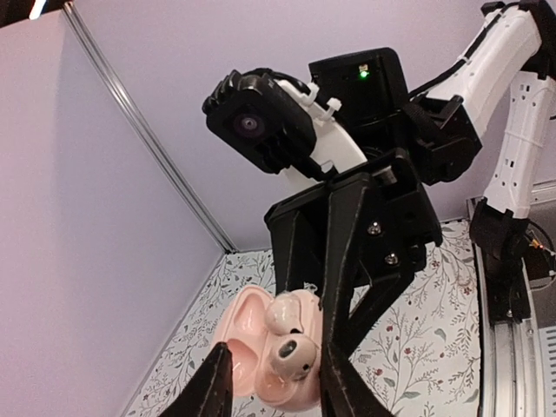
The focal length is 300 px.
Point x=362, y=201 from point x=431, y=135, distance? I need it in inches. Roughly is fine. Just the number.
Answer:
5
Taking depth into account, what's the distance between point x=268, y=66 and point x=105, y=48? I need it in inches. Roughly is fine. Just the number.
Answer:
20
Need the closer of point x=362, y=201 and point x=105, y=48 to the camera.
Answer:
point x=362, y=201
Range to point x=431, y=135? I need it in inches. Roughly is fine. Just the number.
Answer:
8
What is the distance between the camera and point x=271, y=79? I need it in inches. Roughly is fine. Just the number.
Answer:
5
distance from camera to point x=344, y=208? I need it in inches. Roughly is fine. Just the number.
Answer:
5
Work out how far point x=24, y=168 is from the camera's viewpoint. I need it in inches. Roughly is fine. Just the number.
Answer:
20
